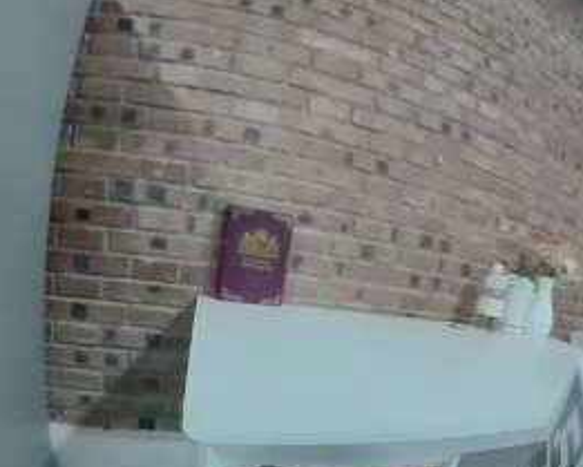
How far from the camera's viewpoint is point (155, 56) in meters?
0.77

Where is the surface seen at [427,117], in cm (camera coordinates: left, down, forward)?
(-40.0, -35.4, 97.6)

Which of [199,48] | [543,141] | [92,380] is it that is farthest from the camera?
[543,141]

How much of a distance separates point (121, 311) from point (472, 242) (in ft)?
3.43

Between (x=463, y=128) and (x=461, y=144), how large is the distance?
53mm

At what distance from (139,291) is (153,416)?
0.34 m

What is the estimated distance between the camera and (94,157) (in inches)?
28.77

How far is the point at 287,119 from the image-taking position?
85.8 centimetres

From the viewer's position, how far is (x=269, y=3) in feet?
2.77

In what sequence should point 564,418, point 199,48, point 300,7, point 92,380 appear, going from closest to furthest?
point 564,418
point 92,380
point 199,48
point 300,7

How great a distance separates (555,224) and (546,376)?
0.90 m

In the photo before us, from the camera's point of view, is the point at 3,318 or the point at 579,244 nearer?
the point at 3,318

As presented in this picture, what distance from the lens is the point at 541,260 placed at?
39.02 inches

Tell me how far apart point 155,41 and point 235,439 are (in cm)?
88.5

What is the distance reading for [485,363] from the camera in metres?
0.56

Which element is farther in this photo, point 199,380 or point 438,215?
point 438,215

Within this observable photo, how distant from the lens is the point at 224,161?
0.81 meters

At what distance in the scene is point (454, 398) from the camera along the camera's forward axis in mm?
359

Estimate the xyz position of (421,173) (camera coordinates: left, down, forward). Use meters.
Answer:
(-0.375, -0.183, 0.969)

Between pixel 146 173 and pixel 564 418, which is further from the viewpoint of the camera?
pixel 146 173

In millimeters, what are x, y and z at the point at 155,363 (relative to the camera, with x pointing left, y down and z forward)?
(344, 317, 762)

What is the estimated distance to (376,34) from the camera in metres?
0.93

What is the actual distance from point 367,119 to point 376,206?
0.785 feet
